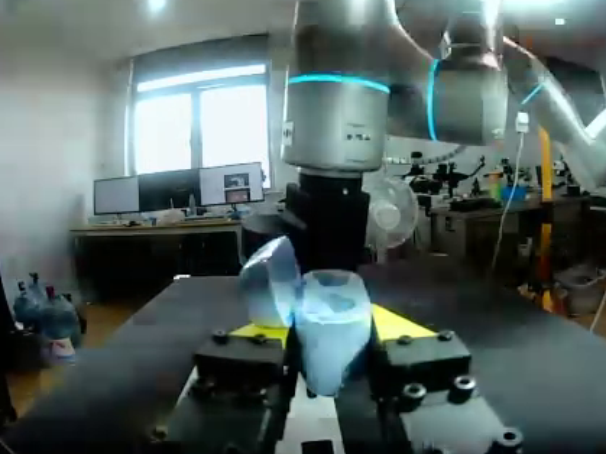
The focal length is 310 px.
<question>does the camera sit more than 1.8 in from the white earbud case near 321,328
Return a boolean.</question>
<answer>true</answer>
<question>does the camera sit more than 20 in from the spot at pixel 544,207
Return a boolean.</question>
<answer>true</answer>
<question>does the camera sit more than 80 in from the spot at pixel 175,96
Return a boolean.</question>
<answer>true</answer>
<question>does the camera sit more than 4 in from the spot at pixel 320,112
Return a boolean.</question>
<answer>true</answer>
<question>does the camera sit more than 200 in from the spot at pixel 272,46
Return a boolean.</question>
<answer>false</answer>
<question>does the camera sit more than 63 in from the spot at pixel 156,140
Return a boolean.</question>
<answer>true</answer>
